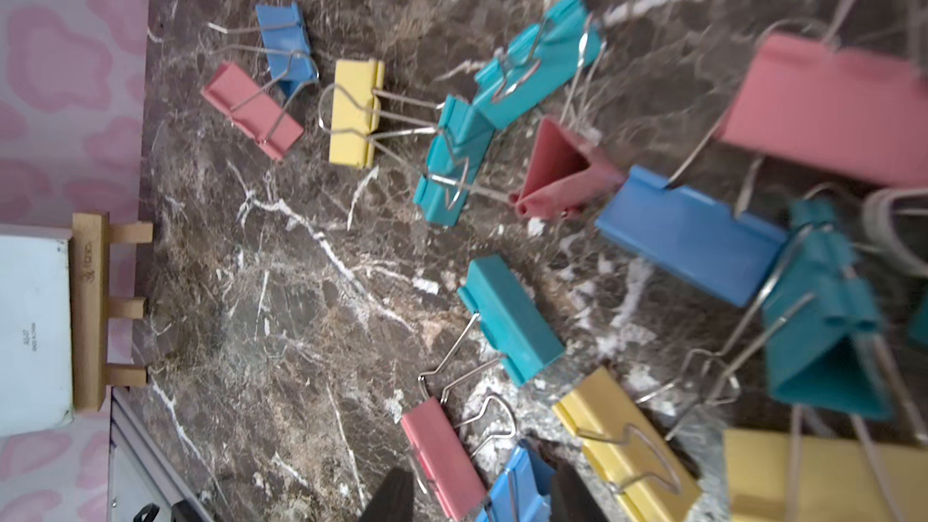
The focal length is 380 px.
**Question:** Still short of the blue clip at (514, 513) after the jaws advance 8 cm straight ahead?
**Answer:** no

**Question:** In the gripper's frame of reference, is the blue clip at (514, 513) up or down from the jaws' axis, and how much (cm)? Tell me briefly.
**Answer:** It's 6.4 cm down.

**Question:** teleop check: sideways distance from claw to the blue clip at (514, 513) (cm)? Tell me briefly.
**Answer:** Close to 1.5 cm to the right.

